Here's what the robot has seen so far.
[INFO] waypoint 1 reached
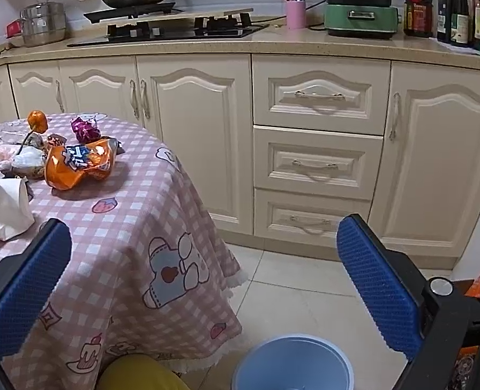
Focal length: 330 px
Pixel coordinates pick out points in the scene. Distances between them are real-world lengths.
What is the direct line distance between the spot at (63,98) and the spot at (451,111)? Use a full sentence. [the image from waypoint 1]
The spot at (451,111) lies at a distance from the spot at (63,98) of about 142.3 cm.
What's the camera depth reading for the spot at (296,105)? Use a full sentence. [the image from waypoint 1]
The z-distance from the camera to the spot at (296,105) is 93.1 cm.
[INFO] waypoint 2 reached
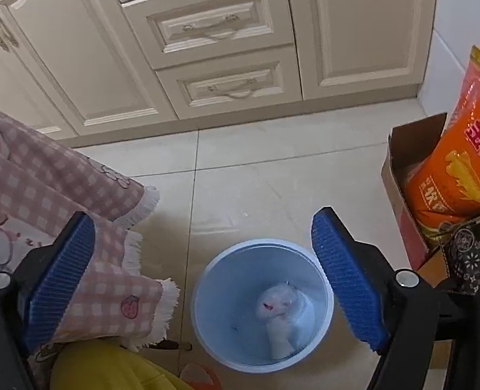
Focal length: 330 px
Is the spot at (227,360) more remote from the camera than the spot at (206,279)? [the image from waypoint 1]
yes
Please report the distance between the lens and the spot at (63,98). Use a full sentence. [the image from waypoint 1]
The spot at (63,98) appears at a camera distance of 119.8 cm.
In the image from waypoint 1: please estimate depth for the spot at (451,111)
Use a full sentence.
The distance from the camera to the spot at (451,111) is 79.1 cm.
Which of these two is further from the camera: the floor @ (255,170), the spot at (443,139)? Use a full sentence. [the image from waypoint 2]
Comparing the floor @ (255,170) with the spot at (443,139), the object at greater depth is the floor @ (255,170).
